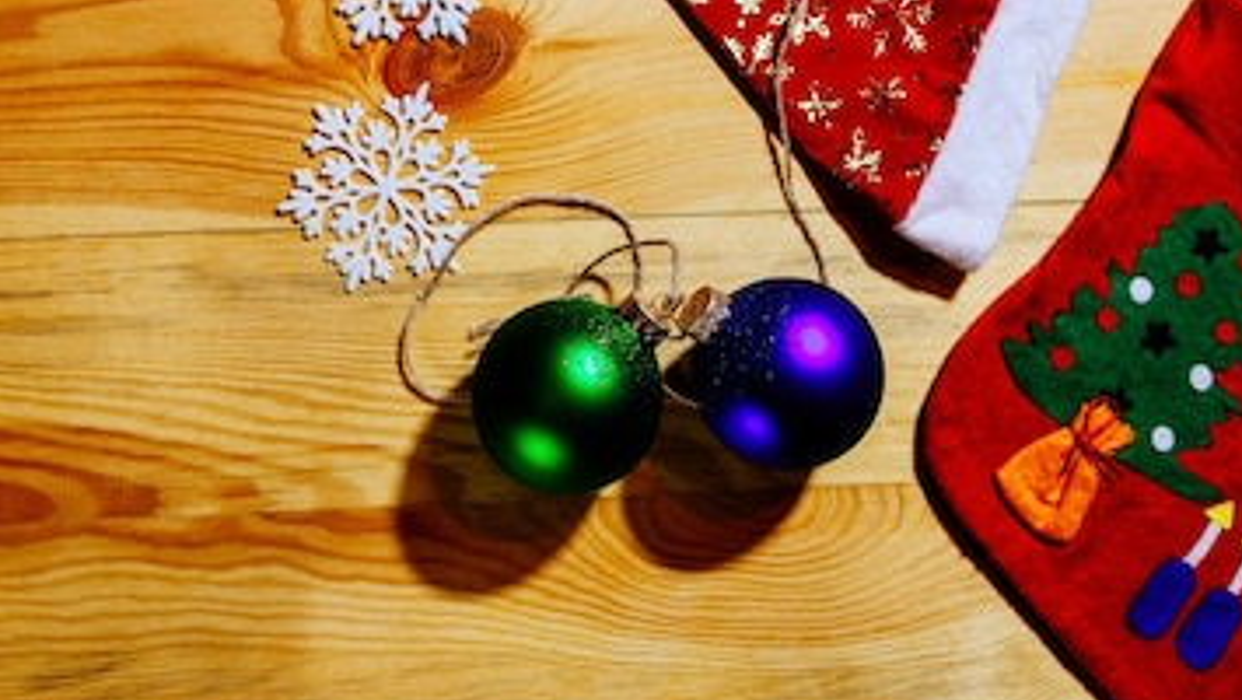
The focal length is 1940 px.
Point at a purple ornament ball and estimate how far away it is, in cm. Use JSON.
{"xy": [788, 376], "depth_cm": 73.9}
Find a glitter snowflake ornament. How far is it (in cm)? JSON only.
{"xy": [383, 187], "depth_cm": 83.8}
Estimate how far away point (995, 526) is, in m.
0.81
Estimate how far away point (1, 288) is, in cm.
83.0
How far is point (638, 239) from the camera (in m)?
0.84
